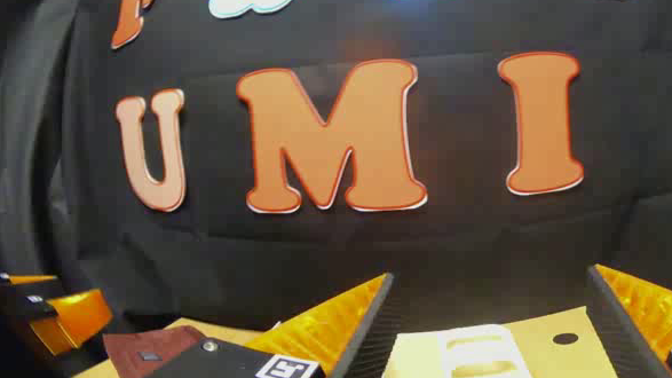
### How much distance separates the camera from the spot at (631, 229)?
Approx. 64.5 cm.

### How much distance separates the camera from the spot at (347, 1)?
Approx. 64.8 cm.

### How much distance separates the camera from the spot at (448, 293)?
Approx. 75.5 cm.

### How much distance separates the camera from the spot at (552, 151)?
Approx. 62.4 cm.

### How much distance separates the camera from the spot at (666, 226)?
Approx. 61.1 cm.

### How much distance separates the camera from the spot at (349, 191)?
Approx. 72.0 cm.

